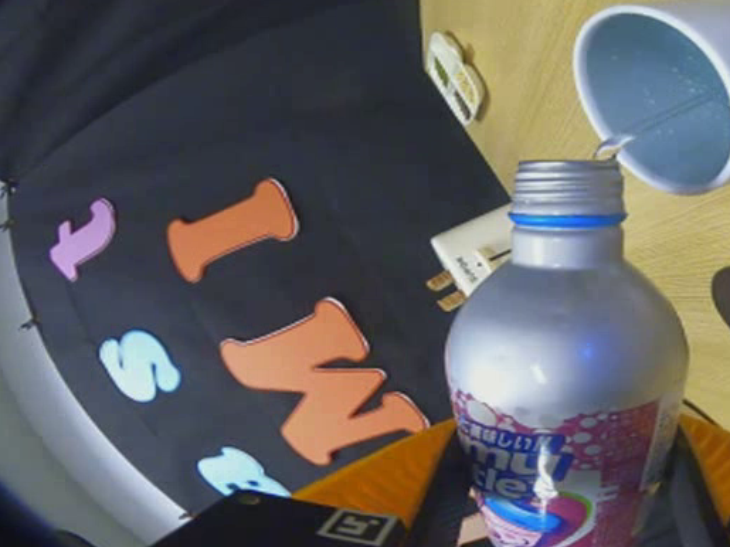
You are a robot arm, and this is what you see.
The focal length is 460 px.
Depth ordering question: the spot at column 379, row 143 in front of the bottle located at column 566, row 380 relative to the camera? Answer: No
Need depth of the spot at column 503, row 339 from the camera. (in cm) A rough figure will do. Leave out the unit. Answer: 9
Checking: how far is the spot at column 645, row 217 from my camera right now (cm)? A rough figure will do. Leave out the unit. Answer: 31
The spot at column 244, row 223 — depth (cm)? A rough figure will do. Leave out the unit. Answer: 85
